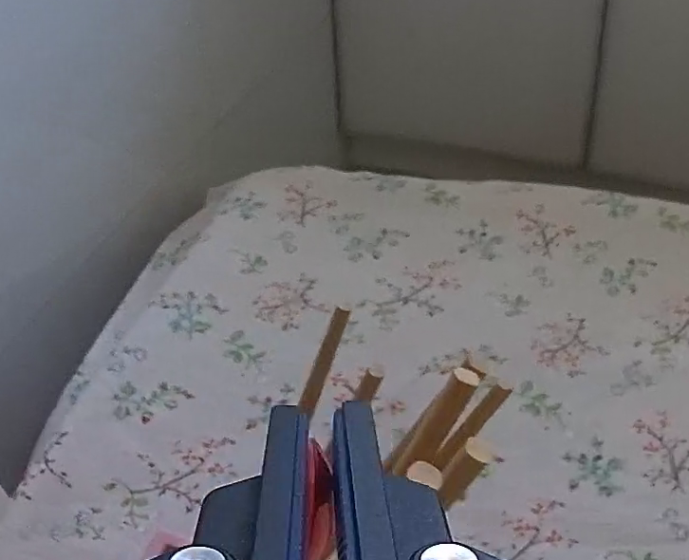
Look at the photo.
the surface at (x=223, y=542) distance from the surface at (x=535, y=47): 0.949m
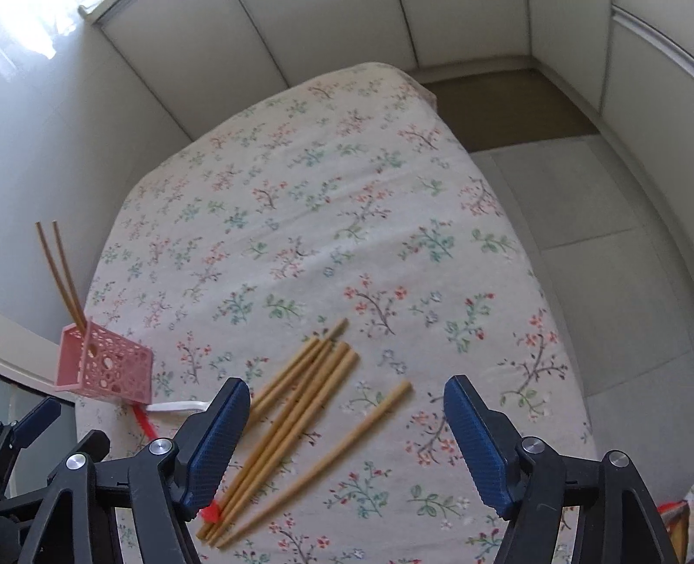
the surface at (x=227, y=290) distance from the surface at (x=401, y=510): 0.269m
